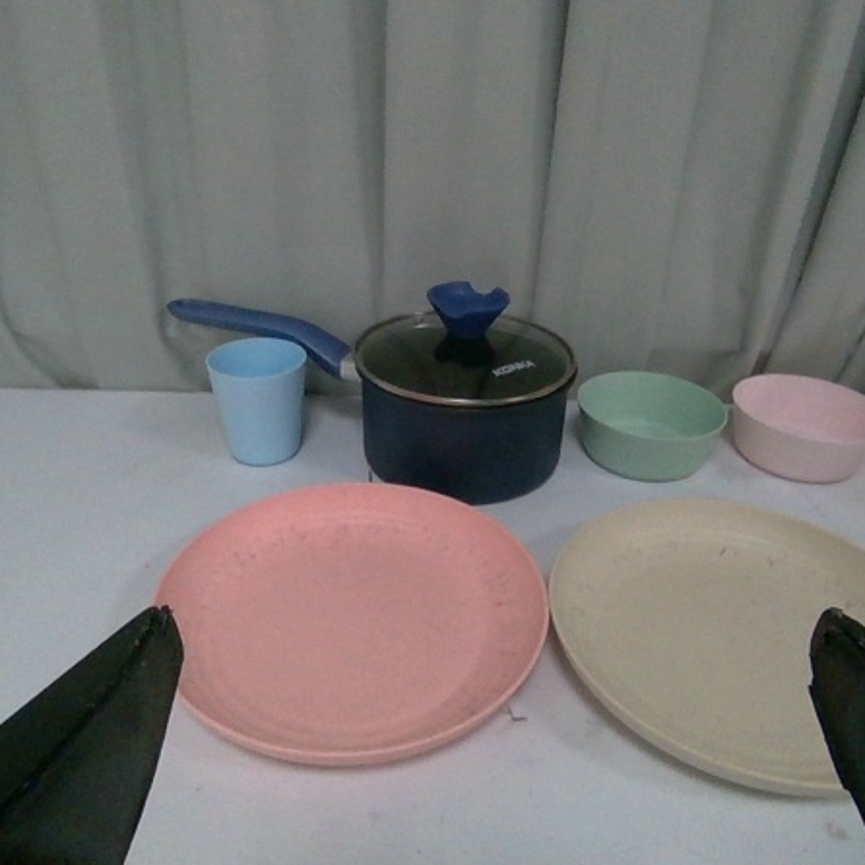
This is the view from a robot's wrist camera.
> How far is the pink plate seen at (352, 617) beyond where the jaws currently end, along the gripper axis?
The forward offset of the pink plate seen at (352, 617) from the gripper's fingertips along the tool axis is 27.3 centimeters.
> Is the beige plate seen at (751, 633) positioned less than 60 centimeters from the arm's fingertips?
Yes.
> Is it an upward or downward move in the gripper's image to point at the pink plate seen at (352, 617)?
Judging by the wrist camera, the tool tip reaches alignment with the pink plate seen at (352, 617) by moving down.
> Lateral shift needed to align the end effector with the pink plate seen at (352, 617)?
The off-center distance of the pink plate seen at (352, 617) from the gripper centerline is 4.3 centimeters to the left.
